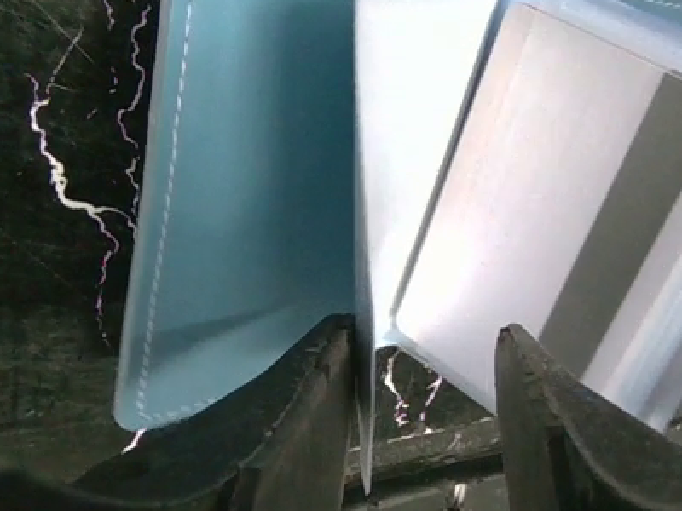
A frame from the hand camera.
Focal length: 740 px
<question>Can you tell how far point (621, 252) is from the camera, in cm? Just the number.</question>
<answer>14.6</answer>
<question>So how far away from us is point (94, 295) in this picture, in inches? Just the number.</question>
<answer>6.2</answer>
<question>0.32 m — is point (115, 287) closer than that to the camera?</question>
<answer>Yes.</answer>
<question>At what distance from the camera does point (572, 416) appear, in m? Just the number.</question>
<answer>0.090</answer>
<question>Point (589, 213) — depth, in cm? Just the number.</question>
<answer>14.8</answer>
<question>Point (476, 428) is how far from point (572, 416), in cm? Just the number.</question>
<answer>16.5</answer>
